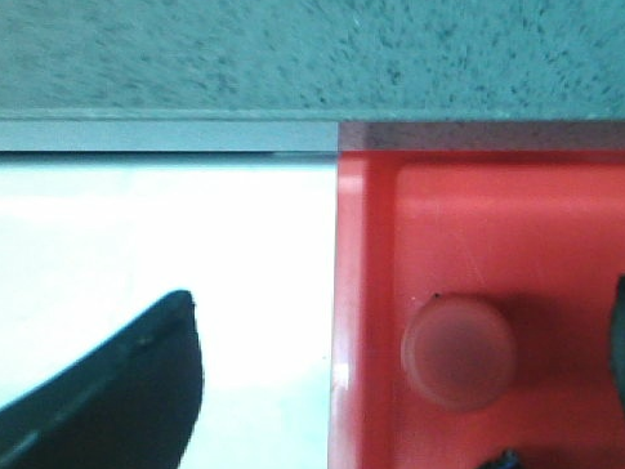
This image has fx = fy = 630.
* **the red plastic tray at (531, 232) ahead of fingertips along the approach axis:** 15.9 cm
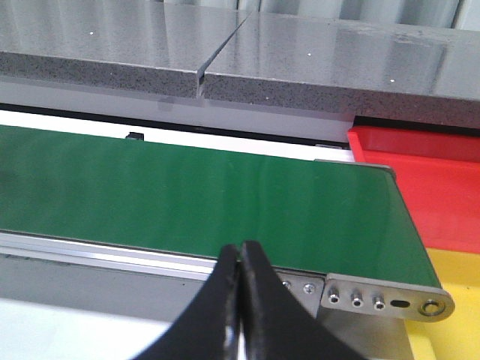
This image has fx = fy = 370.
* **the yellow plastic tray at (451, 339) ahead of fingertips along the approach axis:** 12.2 cm
